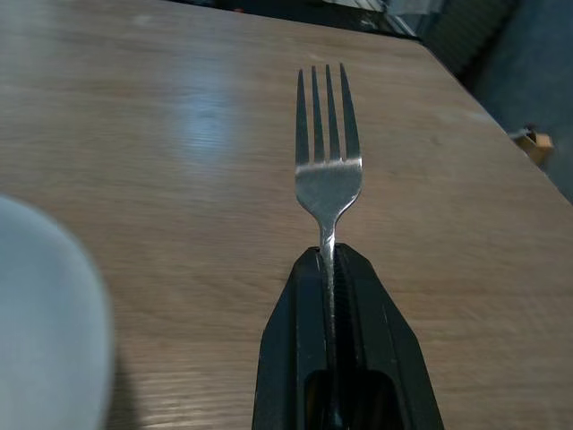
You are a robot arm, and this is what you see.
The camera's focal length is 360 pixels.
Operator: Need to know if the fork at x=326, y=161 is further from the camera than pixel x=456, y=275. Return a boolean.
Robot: False
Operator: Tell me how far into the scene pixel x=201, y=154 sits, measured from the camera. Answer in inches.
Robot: 9.0
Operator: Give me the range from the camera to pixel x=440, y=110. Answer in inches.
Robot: 13.5
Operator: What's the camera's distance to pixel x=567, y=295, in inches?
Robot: 7.5
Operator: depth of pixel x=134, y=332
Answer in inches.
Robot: 5.5
